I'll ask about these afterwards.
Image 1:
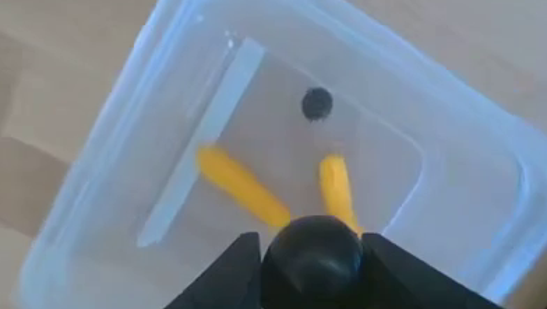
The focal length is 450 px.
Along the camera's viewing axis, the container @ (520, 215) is 243 mm out.
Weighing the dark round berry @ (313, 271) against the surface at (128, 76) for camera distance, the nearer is the dark round berry @ (313, 271).
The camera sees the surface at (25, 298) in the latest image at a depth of 247 mm.
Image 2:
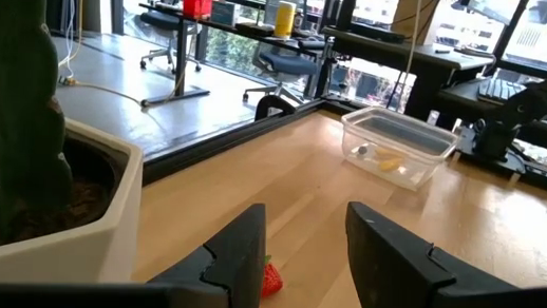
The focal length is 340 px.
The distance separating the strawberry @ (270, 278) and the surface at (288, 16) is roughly 2259 mm.
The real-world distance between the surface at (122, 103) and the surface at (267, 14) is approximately 1457 mm.
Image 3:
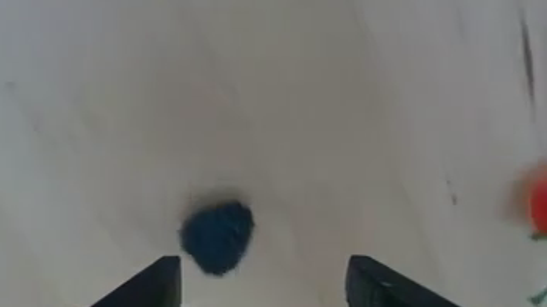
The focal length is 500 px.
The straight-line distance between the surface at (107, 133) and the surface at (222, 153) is 43 mm.
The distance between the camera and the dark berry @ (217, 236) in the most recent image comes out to 189 mm.
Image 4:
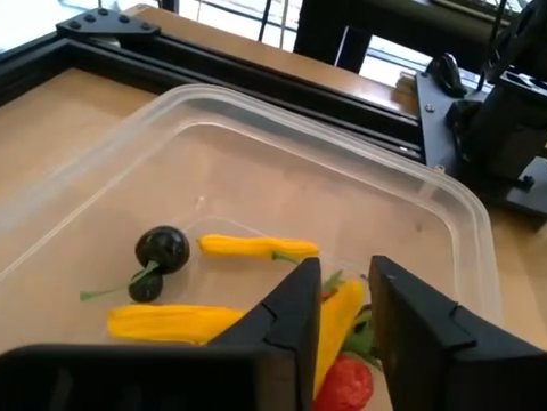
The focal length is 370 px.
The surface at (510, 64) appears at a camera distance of 245 mm.
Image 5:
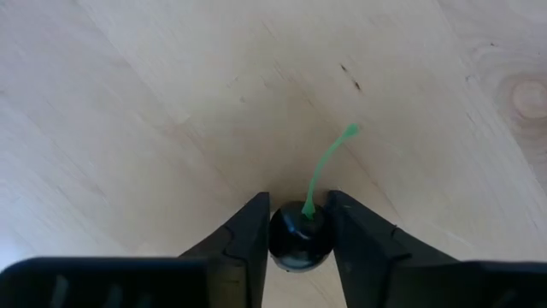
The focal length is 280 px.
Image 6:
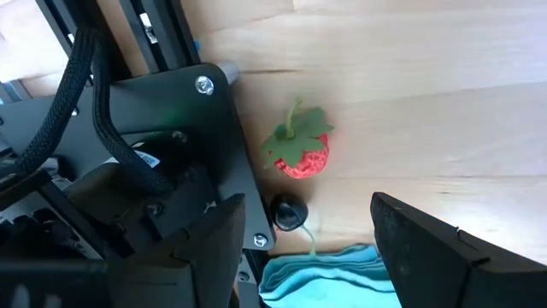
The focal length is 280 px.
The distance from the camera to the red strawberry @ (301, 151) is 150 mm.
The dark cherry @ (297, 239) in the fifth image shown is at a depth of 89 mm.
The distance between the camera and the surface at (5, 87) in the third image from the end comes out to 267 mm.
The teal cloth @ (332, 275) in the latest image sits 201 mm from the camera.
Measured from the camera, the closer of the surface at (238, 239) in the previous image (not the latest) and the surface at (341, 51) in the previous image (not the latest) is the surface at (238, 239) in the previous image (not the latest).
